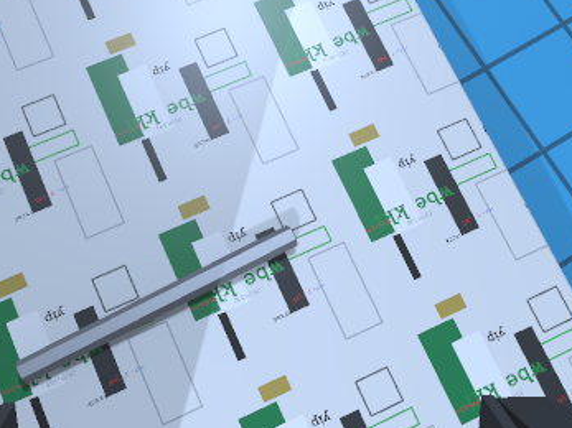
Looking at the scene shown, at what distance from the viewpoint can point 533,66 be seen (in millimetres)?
235

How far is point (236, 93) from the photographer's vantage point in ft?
0.608

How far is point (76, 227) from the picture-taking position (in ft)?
0.562

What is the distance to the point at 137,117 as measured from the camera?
0.590 ft

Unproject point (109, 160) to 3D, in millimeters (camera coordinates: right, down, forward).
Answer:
(-49, -15, 176)

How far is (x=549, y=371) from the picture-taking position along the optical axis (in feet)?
0.597

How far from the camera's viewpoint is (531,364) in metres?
0.182

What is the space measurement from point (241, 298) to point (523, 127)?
120mm

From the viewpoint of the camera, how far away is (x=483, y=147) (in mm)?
193

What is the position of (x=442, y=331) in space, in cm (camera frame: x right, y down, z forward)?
(4.2, 3.2, 18.0)

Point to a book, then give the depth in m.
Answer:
(173, 139), 0.180 m

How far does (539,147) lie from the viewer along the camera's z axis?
229 mm
